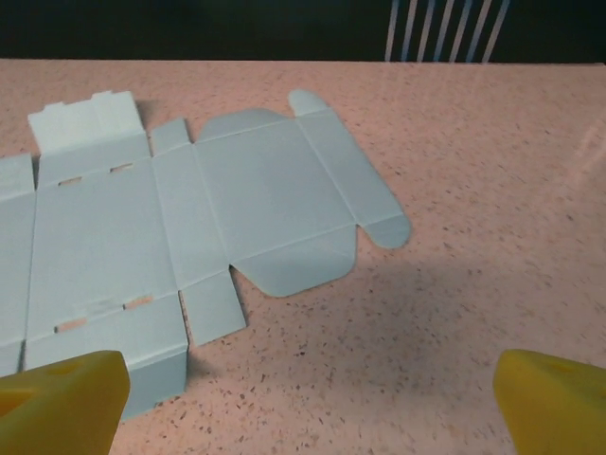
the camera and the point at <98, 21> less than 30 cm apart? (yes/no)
No.
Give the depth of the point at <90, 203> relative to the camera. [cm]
The depth is 31.3 cm.
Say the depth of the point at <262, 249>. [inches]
It's 11.0 in away.
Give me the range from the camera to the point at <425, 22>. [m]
I'd say 0.393 m.
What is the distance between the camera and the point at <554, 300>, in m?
About 0.245 m from the camera.
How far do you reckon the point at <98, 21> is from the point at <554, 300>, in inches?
Roughly 20.7 in.
